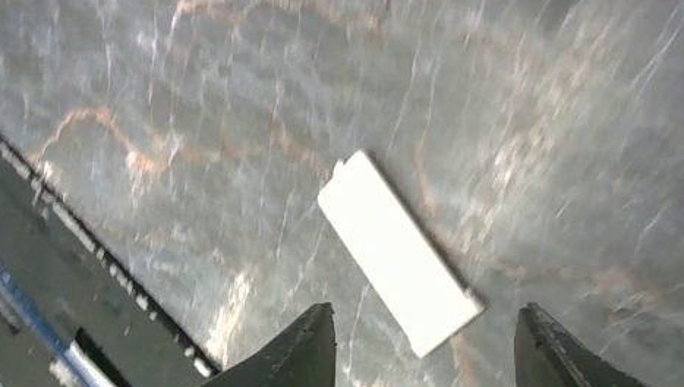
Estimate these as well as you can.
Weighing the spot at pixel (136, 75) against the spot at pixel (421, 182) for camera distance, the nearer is the spot at pixel (421, 182).
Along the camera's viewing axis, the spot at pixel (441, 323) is eighteen centimetres out.
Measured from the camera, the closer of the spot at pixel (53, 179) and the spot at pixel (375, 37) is the spot at pixel (375, 37).
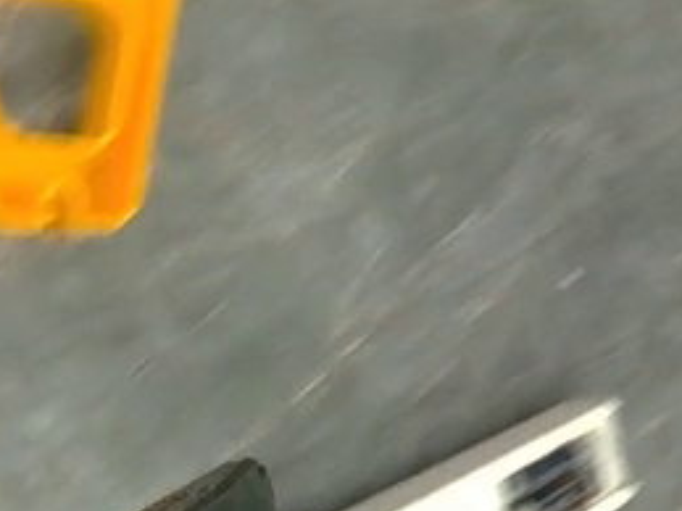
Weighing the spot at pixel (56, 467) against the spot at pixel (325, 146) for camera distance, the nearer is the spot at pixel (56, 467).
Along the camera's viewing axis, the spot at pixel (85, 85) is twenty-eight centimetres out.
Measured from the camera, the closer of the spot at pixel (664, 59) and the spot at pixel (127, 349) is the spot at pixel (127, 349).
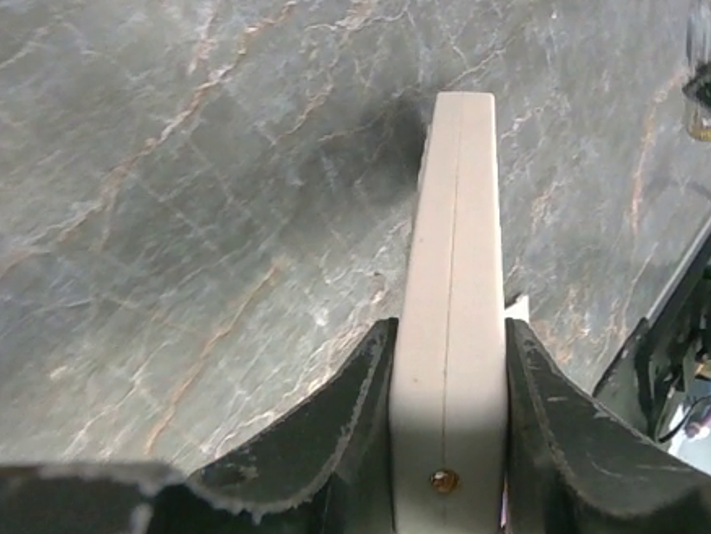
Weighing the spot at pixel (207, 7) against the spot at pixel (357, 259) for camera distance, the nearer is the spot at pixel (207, 7).
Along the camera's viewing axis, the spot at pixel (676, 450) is forty-seven centimetres out.
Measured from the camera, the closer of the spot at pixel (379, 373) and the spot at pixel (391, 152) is the spot at pixel (379, 373).
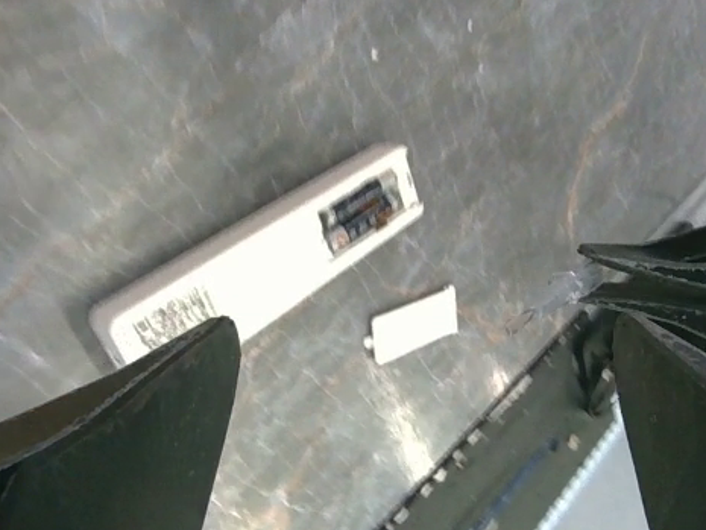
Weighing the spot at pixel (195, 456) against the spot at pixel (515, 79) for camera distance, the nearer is the spot at pixel (195, 456).
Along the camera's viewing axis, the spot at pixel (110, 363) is twenty-five centimetres out.
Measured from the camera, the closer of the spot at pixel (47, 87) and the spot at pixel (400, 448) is the spot at pixel (47, 87).
